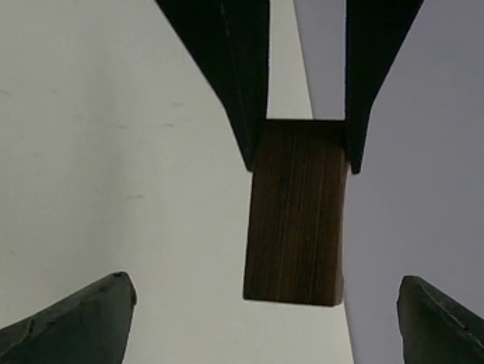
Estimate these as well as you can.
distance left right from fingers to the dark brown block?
right: 1.0 cm
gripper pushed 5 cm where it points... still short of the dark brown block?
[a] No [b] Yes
a
